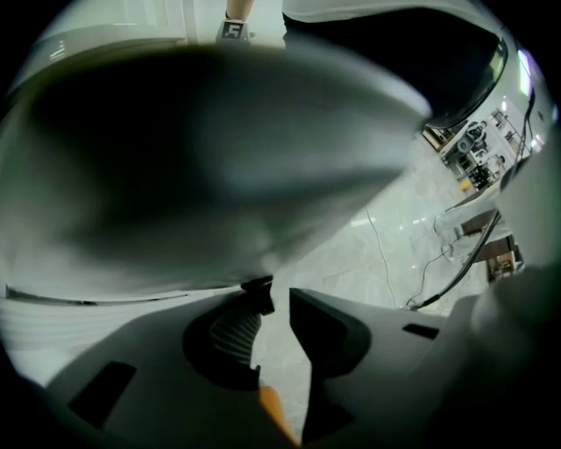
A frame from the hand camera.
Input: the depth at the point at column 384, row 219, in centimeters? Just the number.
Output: 79.5
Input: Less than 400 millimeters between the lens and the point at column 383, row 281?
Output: No
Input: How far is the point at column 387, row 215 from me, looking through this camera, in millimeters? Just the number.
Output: 816
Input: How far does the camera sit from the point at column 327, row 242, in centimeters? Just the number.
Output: 70.4
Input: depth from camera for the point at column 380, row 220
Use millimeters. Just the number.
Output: 789
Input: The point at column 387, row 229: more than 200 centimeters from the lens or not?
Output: No
